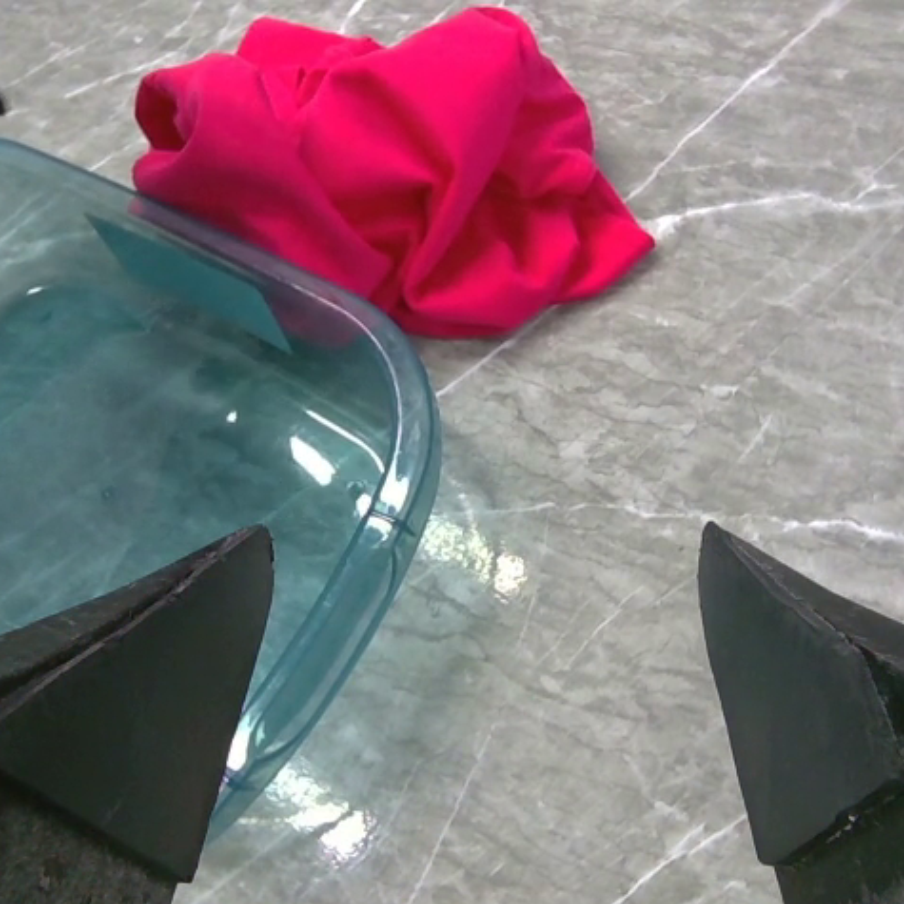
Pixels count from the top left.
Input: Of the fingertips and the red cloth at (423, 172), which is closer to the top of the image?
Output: The red cloth at (423, 172).
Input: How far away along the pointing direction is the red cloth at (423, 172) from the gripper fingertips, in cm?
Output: 23.8 centimetres.
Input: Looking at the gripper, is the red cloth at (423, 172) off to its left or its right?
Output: Left.
